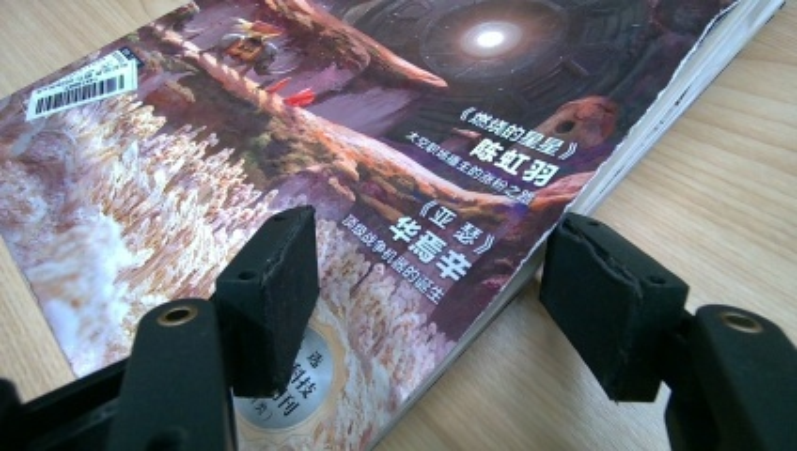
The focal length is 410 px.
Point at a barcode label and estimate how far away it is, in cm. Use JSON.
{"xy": [83, 85], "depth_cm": 16.8}
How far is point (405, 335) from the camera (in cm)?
8.5
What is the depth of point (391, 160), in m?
0.113
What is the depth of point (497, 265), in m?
0.089
